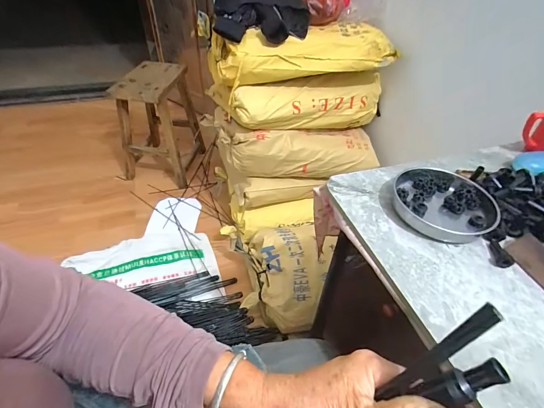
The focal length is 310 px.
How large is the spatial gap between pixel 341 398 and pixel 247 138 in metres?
1.010

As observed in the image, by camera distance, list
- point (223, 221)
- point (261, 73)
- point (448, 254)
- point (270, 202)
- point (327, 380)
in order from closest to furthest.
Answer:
point (327, 380) < point (448, 254) < point (261, 73) < point (270, 202) < point (223, 221)

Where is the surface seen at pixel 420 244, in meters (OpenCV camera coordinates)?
(0.199, 0.054, 0.412)

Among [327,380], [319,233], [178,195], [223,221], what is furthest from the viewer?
[178,195]

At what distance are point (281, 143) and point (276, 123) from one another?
0.275ft

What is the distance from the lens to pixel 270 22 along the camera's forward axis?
0.994 m

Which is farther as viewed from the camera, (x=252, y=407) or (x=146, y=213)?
(x=146, y=213)

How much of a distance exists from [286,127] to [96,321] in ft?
3.271

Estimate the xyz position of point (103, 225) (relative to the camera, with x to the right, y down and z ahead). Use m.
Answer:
(-0.826, 0.106, 1.503)

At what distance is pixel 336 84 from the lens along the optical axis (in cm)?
116.9

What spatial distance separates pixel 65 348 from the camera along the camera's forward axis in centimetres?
25.3

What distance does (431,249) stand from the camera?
40.4 cm

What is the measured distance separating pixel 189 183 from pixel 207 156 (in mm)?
491

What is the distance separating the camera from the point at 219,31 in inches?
39.59

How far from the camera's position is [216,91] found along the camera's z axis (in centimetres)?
129.4

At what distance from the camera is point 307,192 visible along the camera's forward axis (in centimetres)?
129.8

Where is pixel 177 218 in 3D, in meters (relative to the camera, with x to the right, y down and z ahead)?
(-0.467, 0.071, 1.510)

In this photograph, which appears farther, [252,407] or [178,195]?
[178,195]

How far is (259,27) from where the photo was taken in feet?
3.299

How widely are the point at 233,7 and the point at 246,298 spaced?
3.122ft

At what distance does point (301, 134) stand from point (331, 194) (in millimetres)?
755

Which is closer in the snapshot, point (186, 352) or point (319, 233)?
point (186, 352)

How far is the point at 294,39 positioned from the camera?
1.026 m
